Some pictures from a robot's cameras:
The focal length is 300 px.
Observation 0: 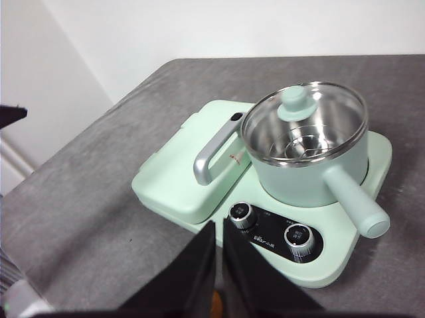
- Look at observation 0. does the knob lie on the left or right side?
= right
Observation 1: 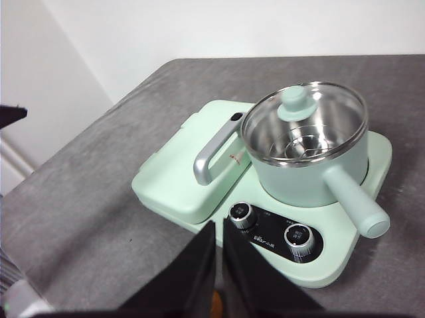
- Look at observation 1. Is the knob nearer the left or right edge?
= right
